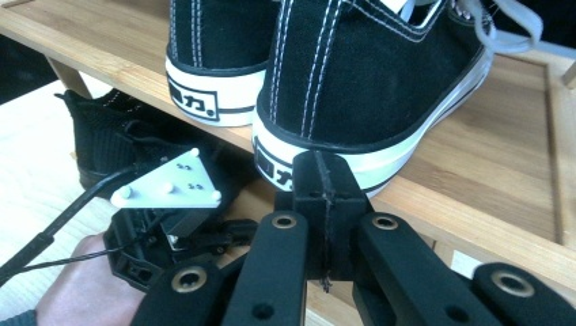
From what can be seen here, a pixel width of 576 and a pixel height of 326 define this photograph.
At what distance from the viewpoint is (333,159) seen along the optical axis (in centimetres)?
10.4

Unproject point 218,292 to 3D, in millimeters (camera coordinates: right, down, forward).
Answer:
(-13, 25, 56)

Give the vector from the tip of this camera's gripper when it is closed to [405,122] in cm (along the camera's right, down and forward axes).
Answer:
(3.7, -2.4, 0.2)

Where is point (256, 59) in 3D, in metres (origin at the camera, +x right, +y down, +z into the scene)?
(-0.015, -0.052, 0.145)

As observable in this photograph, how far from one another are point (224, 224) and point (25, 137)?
35.1cm

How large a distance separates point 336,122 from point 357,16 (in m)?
0.034

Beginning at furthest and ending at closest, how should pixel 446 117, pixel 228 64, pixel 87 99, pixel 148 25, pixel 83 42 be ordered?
pixel 87 99
pixel 148 25
pixel 83 42
pixel 446 117
pixel 228 64

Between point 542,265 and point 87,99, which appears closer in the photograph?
point 542,265

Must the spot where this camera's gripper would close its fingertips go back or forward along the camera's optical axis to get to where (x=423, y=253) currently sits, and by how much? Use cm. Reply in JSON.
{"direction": "back", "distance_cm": 5.0}

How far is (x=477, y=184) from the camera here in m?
0.150

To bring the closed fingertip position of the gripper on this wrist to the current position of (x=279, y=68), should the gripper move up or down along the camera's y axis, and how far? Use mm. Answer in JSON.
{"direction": "up", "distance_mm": 40}

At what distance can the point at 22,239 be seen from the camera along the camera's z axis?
312 millimetres

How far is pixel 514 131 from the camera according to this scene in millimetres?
181

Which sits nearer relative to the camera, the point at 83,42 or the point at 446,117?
the point at 446,117

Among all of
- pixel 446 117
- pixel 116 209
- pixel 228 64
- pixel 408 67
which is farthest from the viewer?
pixel 116 209

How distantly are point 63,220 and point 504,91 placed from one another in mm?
322

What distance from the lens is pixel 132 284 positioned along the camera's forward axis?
201 millimetres

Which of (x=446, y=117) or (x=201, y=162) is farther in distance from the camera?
(x=201, y=162)

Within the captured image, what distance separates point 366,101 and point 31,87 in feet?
2.138

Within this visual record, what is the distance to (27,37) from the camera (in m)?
0.221

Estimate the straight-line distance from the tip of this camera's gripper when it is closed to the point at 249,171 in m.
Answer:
0.247

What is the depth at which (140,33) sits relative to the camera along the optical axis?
24.2cm

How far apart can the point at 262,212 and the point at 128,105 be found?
0.635 feet

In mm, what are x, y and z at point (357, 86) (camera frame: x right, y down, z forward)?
(28, -30, 115)

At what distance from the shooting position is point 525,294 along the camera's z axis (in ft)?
0.174

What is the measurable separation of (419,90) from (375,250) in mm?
86

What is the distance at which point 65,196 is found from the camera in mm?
352
